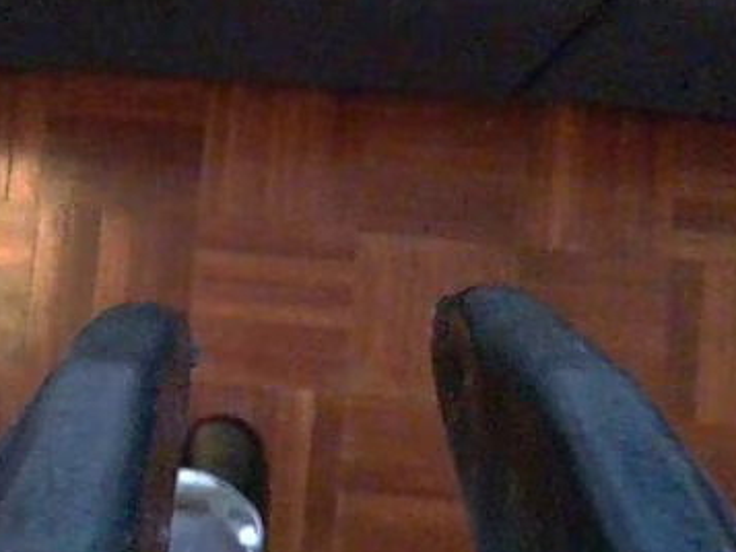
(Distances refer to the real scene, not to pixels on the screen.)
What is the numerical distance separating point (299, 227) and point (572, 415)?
61.0 cm

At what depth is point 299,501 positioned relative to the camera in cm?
66.6

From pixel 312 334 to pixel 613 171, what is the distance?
0.289 meters

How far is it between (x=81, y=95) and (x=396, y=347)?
330mm

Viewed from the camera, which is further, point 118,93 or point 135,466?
point 118,93

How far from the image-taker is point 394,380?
2.229 feet

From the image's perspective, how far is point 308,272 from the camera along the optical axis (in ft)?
2.208

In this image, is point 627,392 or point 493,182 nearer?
point 627,392

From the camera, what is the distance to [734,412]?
723 mm

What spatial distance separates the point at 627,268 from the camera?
714mm

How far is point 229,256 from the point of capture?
665 millimetres

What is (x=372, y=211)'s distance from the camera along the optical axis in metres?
0.682

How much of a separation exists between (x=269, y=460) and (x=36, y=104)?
1.138ft

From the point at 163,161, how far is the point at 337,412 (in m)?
0.249

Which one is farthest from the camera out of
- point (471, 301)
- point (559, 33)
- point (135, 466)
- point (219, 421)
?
point (219, 421)

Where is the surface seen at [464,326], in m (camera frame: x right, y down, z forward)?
(0.010, 0.006, 0.094)

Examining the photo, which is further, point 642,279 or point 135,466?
point 642,279

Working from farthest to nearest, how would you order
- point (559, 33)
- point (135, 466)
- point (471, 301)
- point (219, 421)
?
1. point (219, 421)
2. point (559, 33)
3. point (471, 301)
4. point (135, 466)

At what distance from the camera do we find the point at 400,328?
2.237 ft

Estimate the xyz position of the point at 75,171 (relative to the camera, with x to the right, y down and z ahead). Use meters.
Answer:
(-0.240, -0.085, 0.650)

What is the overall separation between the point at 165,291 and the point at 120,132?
0.135 metres

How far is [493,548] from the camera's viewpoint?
0.282ft

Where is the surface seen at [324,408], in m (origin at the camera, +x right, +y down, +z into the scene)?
(-0.038, 0.108, 0.671)
